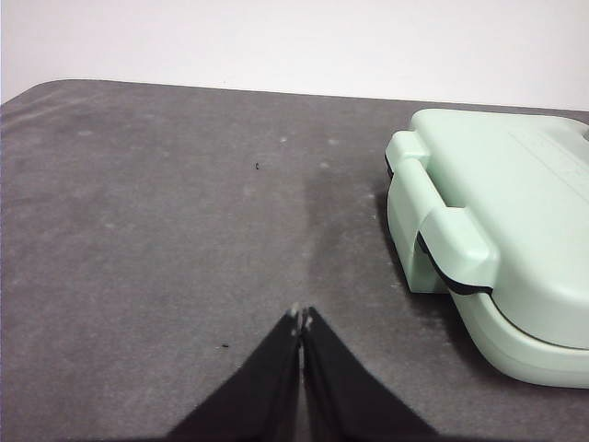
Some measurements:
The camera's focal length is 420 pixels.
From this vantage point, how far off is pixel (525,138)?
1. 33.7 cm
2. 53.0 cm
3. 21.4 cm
1
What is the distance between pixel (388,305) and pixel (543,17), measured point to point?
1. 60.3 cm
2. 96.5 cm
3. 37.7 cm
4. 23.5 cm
1
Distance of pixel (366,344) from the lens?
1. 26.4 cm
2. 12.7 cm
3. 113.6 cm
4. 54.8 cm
1
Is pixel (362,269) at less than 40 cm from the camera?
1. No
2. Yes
2
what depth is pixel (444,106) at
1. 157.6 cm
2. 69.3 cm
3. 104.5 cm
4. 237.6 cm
2
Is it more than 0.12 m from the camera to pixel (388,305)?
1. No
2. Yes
2
